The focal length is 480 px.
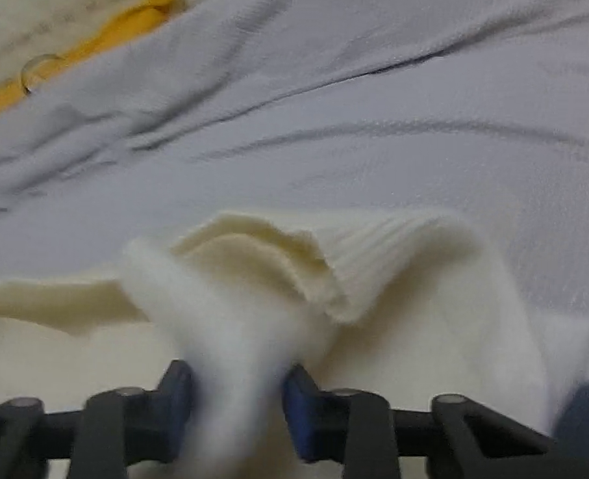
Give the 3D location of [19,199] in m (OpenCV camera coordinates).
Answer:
(-0.328, -0.051, 0.501)

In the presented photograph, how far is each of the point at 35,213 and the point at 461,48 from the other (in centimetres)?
46.3

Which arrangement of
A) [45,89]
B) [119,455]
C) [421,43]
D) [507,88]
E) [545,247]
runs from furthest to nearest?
[45,89] → [421,43] → [507,88] → [545,247] → [119,455]

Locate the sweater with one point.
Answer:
[388, 270]

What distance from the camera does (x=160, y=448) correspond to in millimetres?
86

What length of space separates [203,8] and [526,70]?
1.232 ft

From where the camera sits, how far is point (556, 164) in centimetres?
26.1

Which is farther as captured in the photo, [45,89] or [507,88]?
[45,89]

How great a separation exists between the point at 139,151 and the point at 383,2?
0.304m

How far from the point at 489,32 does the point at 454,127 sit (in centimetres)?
16.8

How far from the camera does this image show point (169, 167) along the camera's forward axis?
0.401m

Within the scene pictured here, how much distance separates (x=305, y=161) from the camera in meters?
0.337

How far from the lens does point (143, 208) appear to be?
0.365m

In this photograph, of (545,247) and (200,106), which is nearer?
(545,247)

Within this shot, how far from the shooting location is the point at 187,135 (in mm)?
441

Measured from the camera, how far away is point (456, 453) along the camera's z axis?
6.9 centimetres

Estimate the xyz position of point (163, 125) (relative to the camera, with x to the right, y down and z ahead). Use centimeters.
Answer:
(-13.9, -12.3, 48.7)

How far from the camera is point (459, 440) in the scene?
0.239 ft
